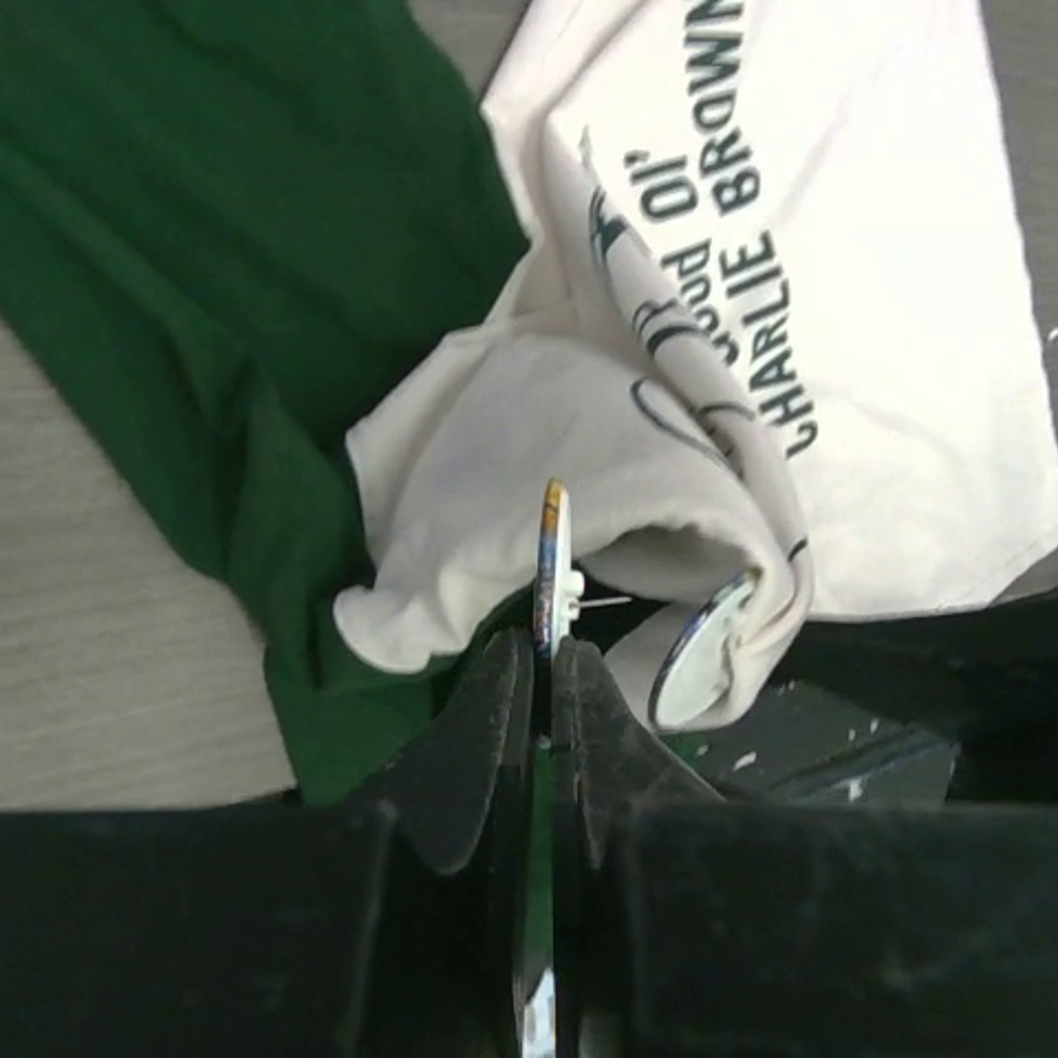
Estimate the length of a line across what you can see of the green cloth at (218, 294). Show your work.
Actual span ~ 15.9 cm
Edges: (65, 396), (480, 121)
Span in pixels = sqrt((480 - 65)**2 + (396 - 121)**2) = 498 px
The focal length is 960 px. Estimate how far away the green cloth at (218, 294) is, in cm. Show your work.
Depth = focal length * actual span / span in pixels = 960 * 15.9 / 498 = 30.7 cm
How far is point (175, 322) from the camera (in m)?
0.277
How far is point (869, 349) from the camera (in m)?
0.460
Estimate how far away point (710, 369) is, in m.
0.259
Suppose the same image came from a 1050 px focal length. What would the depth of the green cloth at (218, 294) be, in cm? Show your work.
Depth = focal length * actual span / span in pixels = 1050 * 15.9 / 498 = 33.5 cm
